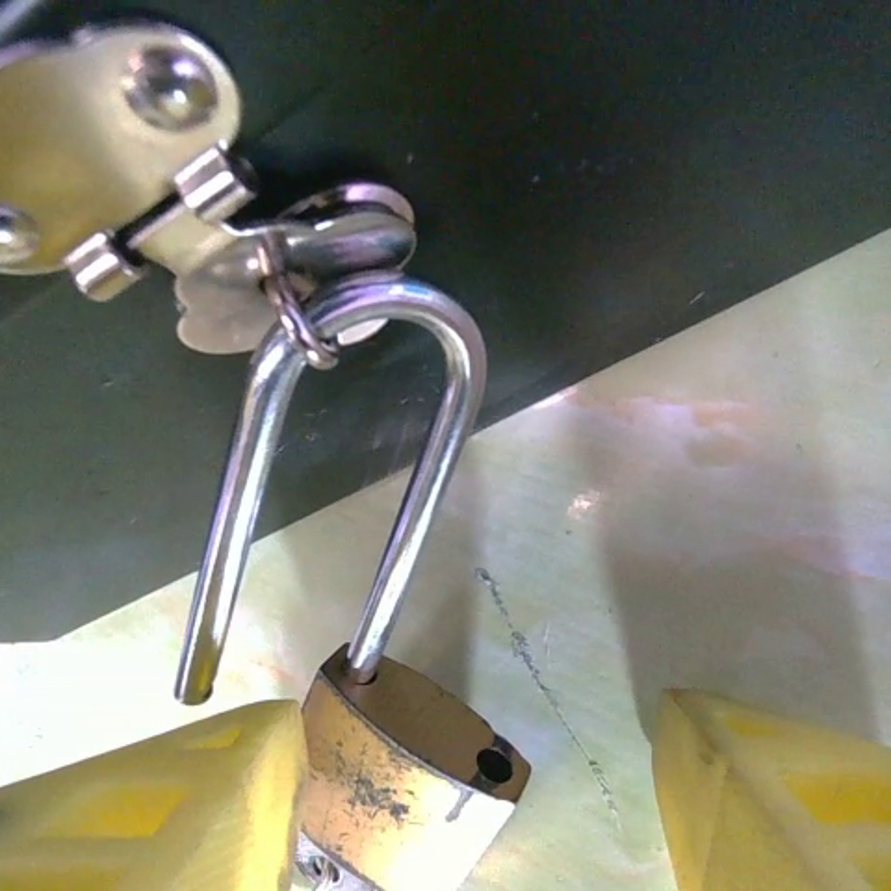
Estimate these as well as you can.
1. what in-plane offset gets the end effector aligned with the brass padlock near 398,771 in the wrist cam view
left: 1.0 centimetres, down: 0.2 centimetres
